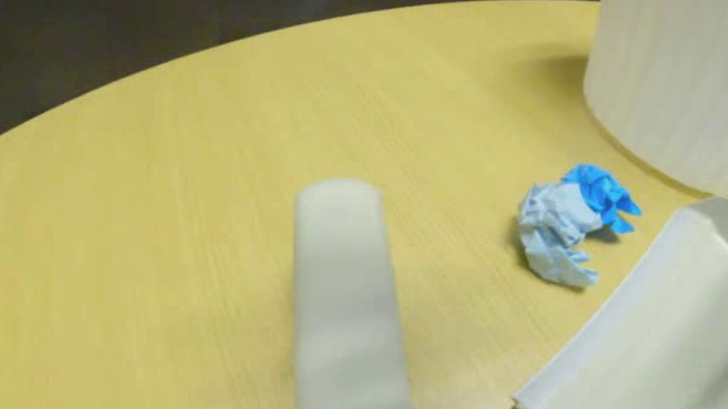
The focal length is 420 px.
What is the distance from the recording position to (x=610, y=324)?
0.20 metres

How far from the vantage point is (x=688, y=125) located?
0.22m

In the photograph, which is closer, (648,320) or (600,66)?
(648,320)

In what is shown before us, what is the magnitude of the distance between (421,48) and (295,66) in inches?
5.40

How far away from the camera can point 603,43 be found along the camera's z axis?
26.5 centimetres

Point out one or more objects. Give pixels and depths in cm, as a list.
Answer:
- broom [346, 311]: 12.6 cm

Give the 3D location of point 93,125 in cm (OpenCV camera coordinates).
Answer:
(-28.9, -10.4, 36.8)

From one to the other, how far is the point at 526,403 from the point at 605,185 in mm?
145

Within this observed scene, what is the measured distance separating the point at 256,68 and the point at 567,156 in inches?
12.49

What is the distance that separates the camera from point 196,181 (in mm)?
288

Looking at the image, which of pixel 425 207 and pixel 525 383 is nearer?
pixel 525 383

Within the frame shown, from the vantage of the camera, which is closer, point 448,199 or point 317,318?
point 317,318

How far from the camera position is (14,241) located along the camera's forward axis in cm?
25.9

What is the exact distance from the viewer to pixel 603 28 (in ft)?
0.85

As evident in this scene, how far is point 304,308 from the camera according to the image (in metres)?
0.13

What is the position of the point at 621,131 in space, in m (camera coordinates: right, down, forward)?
(0.209, -0.072, 0.284)

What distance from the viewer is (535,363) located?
0.19 metres

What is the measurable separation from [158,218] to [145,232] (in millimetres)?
15
